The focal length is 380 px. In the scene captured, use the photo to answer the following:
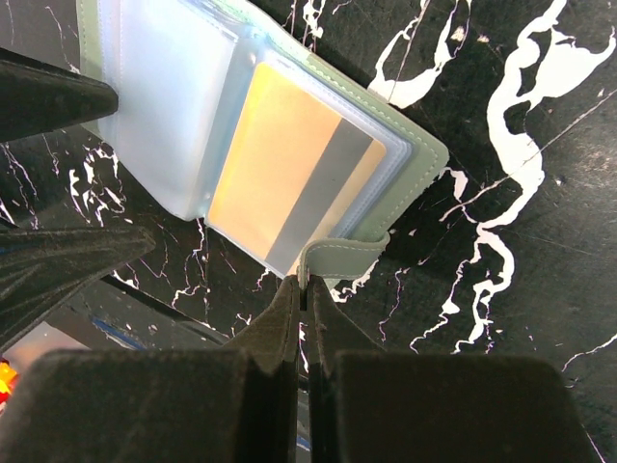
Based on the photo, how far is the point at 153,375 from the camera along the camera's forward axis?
1.28 inches

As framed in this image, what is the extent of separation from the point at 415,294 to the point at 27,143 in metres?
0.251

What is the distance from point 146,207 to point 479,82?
18.3 centimetres

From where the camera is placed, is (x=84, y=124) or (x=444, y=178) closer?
(x=444, y=178)

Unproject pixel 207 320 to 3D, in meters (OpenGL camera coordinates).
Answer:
(-0.068, -0.057, -0.254)

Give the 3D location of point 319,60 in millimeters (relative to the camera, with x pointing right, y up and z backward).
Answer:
(4, 60, -129)

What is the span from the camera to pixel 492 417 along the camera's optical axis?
0.099 feet

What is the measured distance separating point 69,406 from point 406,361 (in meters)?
0.029

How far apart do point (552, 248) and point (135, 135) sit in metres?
0.181

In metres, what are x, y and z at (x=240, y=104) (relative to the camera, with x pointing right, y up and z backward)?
(-0.026, 0.050, -0.146)

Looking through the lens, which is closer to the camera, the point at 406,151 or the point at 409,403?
the point at 409,403

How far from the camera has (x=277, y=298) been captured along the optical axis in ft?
0.386

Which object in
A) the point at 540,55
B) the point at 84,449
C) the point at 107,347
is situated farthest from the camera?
the point at 107,347

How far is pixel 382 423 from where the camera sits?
30 millimetres

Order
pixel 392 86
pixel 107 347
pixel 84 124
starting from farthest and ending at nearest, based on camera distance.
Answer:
pixel 107 347, pixel 84 124, pixel 392 86

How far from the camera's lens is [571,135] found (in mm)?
112

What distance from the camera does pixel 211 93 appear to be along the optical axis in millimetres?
143

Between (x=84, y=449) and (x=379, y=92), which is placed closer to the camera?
(x=84, y=449)

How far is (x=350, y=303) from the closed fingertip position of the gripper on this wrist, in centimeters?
4.7

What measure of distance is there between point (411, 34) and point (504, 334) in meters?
0.124

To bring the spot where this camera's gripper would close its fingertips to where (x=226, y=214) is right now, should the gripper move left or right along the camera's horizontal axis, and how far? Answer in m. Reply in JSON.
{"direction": "left", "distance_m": 0.038}

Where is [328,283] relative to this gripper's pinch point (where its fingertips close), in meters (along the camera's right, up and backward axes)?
(0.011, -0.004, -0.036)

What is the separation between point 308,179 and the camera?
5.79 inches

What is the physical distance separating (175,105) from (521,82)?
12.6 cm

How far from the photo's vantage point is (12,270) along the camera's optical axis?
118 mm

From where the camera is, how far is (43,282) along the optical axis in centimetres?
13.3

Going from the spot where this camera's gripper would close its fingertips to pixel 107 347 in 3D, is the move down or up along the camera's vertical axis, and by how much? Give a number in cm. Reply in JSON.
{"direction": "down", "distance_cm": 8.5}
